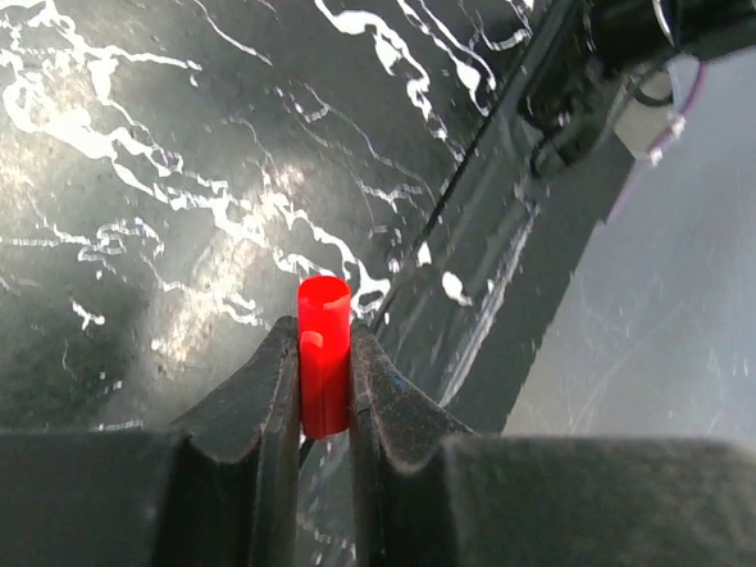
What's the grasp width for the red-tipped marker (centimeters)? 1.0
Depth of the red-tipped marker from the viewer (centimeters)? 11.2
